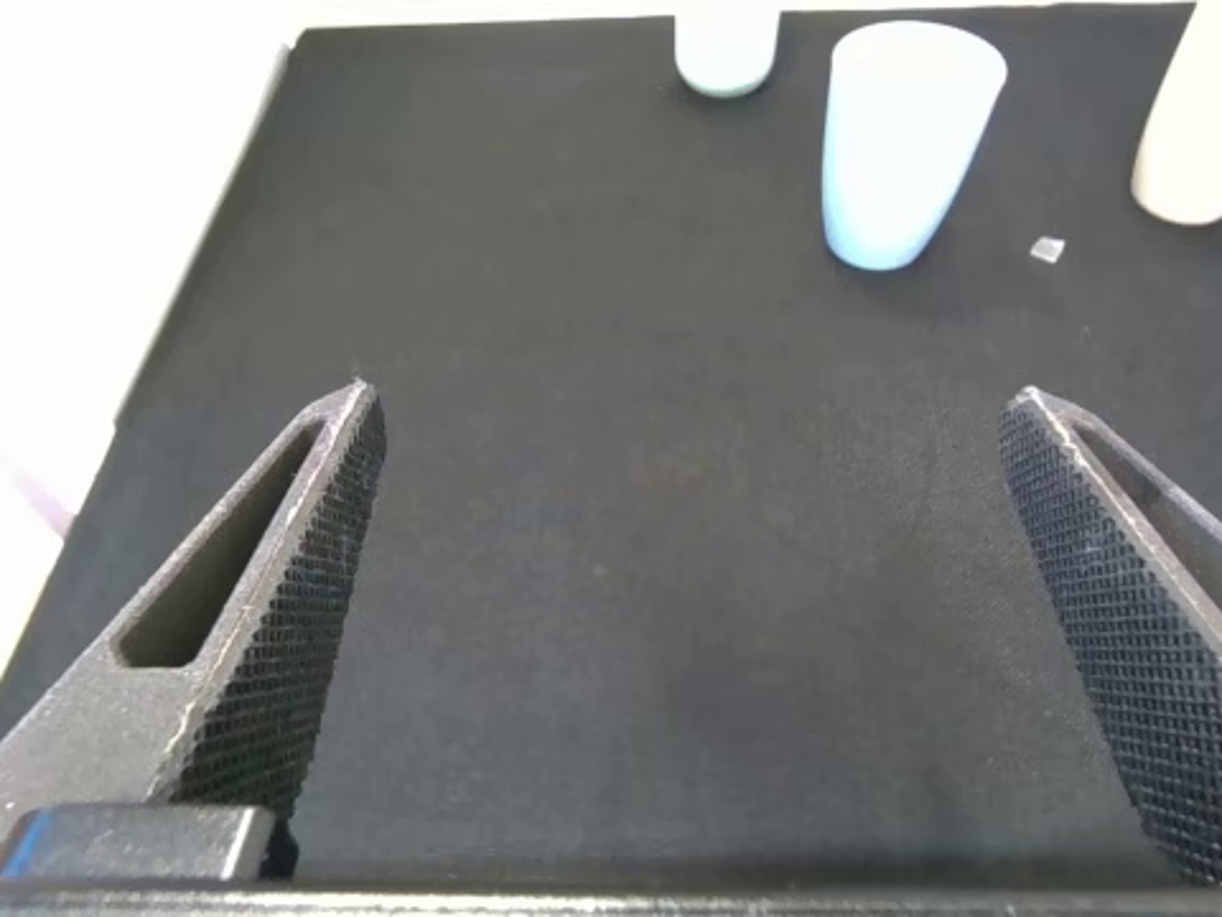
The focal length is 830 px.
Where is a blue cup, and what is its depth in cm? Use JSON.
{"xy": [917, 75], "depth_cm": 40.2}
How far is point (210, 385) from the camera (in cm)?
40.6
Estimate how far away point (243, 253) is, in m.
0.470
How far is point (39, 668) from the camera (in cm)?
31.5
